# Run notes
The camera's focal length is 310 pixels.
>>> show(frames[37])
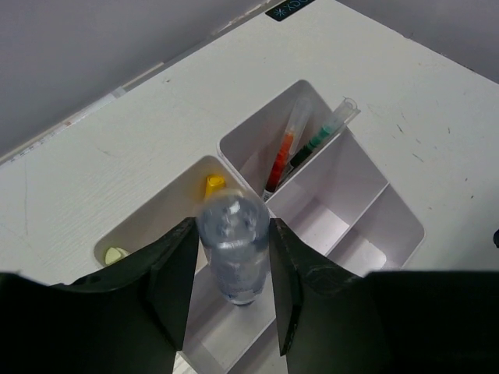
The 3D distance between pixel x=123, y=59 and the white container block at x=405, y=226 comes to 40.2 centimeters.
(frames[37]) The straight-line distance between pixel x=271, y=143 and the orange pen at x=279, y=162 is 2.0 centimeters.
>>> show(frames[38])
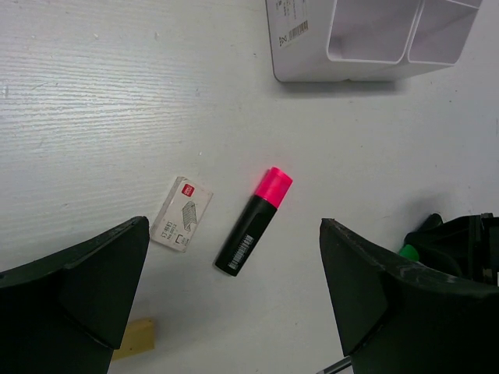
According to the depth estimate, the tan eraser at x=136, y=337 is 23.3 centimeters from the camera.
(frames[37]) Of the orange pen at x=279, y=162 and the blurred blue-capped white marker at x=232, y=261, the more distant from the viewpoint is the orange pen.
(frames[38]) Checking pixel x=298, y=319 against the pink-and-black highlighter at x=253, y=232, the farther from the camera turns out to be pixel x=298, y=319.
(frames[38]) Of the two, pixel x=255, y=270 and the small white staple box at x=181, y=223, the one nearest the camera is the small white staple box at x=181, y=223.
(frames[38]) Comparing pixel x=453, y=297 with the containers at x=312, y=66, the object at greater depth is the containers at x=312, y=66.
